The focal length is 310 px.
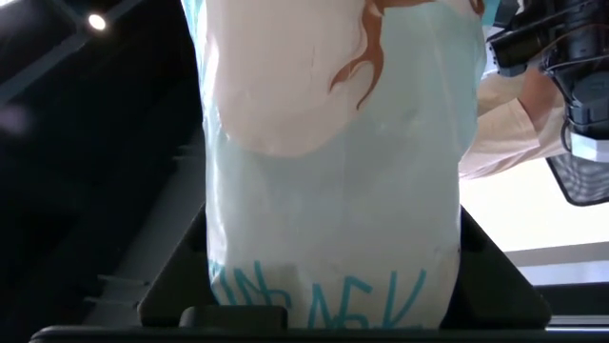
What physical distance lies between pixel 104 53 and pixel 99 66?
15.4 centimetres

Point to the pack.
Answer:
(332,143)

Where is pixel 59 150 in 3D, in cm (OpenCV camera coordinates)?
(-229.9, -20.9, 292.2)

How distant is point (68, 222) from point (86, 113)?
1.077m

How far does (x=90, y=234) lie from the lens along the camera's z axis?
3.032 m

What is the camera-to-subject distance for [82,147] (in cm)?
309.5

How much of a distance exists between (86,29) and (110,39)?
236mm

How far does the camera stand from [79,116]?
3.071 meters

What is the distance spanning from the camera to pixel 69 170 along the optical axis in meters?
3.002

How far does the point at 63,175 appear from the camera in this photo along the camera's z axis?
116.15 inches

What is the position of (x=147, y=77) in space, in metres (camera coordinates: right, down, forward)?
(-1.879, -1.129, 3.725)

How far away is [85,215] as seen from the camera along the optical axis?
3062 mm

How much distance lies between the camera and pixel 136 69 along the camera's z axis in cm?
360.3

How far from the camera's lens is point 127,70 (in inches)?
137.89

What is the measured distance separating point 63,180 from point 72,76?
1007 millimetres
